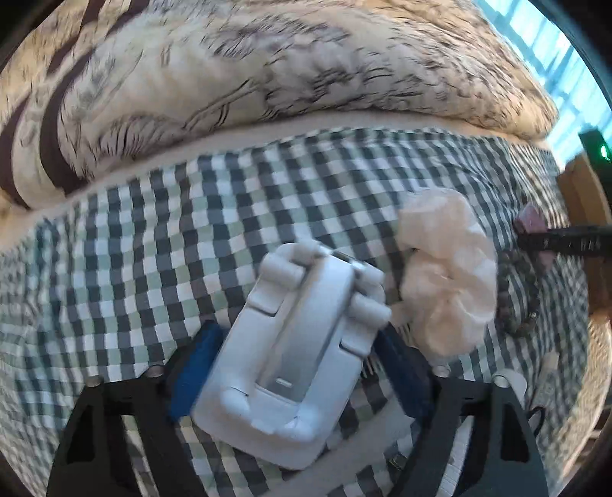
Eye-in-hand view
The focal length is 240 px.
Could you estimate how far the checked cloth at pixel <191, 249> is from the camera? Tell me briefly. The depth of the checked cloth at pixel <191, 249> is 12.2 cm.
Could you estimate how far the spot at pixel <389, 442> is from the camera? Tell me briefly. The depth of the spot at pixel <389, 442> is 9.0 cm.
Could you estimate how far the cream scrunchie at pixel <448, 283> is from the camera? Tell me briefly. The depth of the cream scrunchie at pixel <448, 283> is 9.5 cm.
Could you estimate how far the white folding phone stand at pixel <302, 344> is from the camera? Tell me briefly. The depth of the white folding phone stand at pixel <302, 344> is 8.5 cm.
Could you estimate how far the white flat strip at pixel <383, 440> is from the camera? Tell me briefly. The depth of the white flat strip at pixel <383, 440> is 9.0 cm.
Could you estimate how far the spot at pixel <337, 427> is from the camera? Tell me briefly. The depth of the spot at pixel <337, 427> is 9.6 cm.
